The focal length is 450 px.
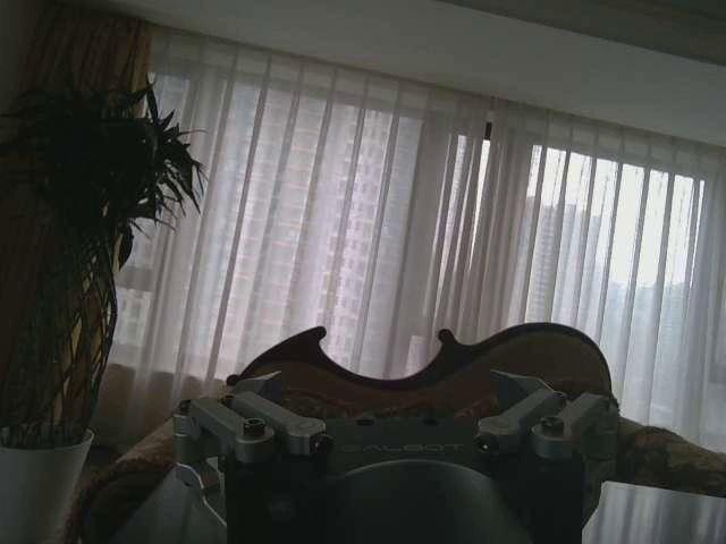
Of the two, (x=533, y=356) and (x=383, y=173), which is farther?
(x=383, y=173)

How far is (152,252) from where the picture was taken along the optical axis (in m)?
2.445

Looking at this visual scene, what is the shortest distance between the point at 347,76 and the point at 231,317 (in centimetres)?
152.0

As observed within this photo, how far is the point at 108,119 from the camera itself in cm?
159.6

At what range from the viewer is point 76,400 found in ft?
7.262

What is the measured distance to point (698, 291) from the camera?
2756 mm

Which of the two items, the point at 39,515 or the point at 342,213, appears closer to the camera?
the point at 39,515

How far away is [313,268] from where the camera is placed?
8.197ft

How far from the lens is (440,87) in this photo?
260.3 cm

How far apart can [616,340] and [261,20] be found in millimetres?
2628

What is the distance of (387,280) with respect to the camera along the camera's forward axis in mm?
2543

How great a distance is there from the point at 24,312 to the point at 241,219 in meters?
1.131

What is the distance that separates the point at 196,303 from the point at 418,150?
1519 millimetres

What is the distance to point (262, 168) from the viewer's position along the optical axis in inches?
98.27

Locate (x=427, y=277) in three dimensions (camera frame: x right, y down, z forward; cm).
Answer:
(35.8, 0.0, 257.2)

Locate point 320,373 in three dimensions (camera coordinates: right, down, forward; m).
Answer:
(-0.184, 0.401, 1.862)

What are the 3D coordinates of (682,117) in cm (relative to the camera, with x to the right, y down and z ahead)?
(166.6, -83.9, 232.5)

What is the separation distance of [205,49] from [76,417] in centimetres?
206.9

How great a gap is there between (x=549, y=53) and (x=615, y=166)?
113.5cm

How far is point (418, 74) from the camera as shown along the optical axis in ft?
7.789

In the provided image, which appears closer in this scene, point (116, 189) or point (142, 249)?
point (116, 189)
